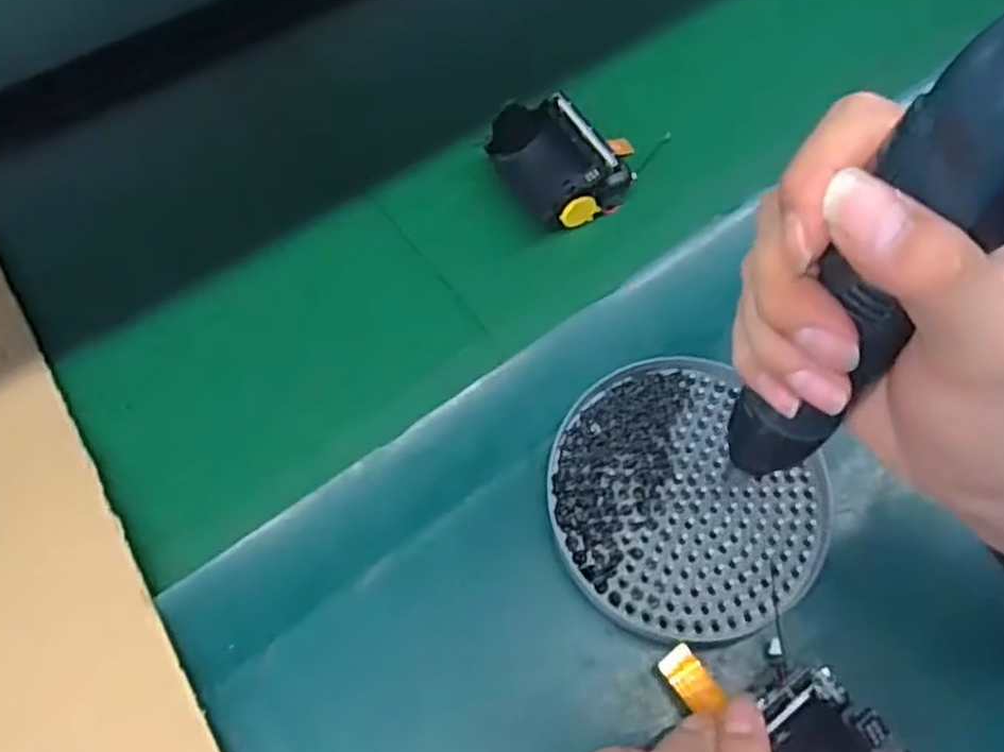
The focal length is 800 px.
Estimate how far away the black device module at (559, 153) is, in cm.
43.2
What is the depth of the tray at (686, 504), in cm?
33.3
